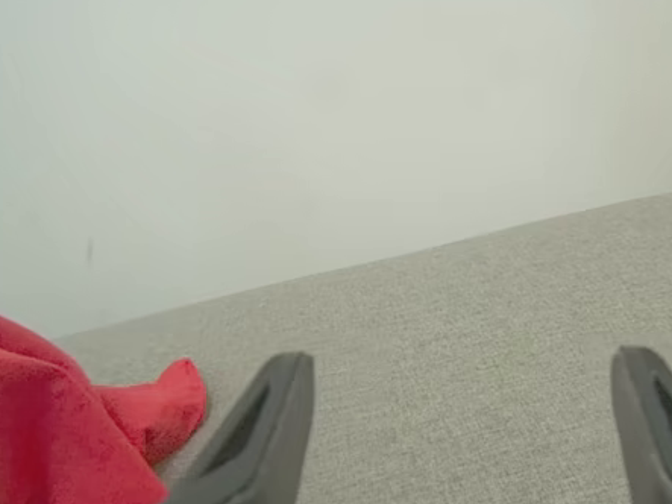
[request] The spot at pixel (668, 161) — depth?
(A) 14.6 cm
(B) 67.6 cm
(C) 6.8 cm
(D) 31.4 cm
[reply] B
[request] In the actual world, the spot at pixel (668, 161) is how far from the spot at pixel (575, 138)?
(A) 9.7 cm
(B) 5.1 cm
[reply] A
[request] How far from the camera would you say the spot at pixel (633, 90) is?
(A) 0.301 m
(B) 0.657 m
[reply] B
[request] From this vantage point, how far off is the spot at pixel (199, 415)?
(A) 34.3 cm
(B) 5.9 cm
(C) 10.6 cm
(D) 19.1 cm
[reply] A
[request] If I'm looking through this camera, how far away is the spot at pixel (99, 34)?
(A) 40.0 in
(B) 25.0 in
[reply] B
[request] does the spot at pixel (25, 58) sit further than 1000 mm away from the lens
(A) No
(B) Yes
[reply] A
